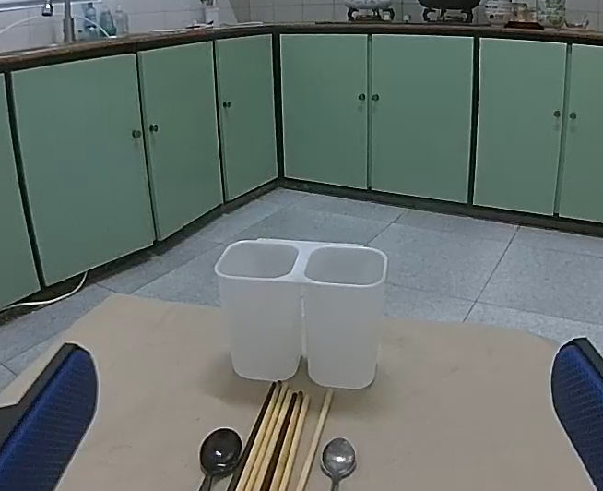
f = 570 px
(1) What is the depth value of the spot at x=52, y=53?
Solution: about 1.51 m
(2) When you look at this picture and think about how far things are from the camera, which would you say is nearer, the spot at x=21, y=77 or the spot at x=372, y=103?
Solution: the spot at x=21, y=77
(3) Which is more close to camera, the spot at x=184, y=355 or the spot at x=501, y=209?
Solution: the spot at x=184, y=355
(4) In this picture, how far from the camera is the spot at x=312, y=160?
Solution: about 2.61 m
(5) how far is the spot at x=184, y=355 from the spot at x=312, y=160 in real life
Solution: about 2.09 m
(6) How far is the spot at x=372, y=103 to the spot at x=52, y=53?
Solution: about 1.35 m
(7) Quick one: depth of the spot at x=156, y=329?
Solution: about 0.65 m
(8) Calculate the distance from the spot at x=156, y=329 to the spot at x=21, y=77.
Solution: about 1.17 m
